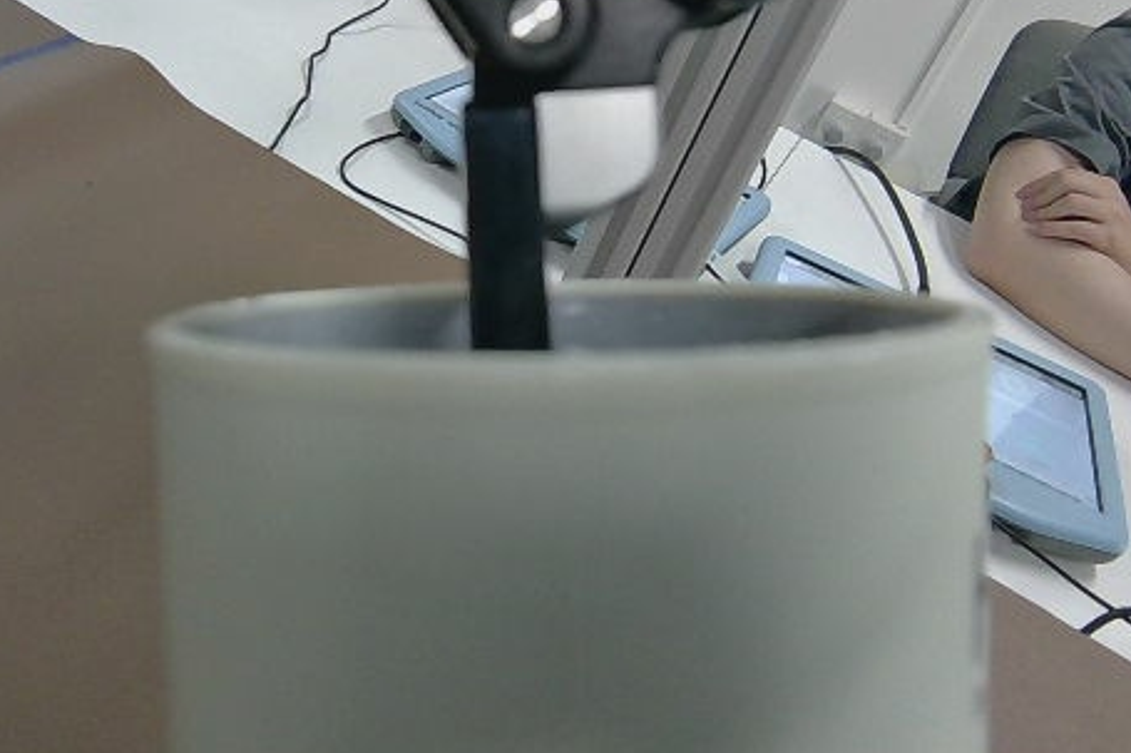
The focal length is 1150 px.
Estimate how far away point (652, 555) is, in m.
0.095
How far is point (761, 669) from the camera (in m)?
0.098
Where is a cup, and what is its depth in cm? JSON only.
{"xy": [640, 577], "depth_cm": 9.5}
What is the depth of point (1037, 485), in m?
0.807
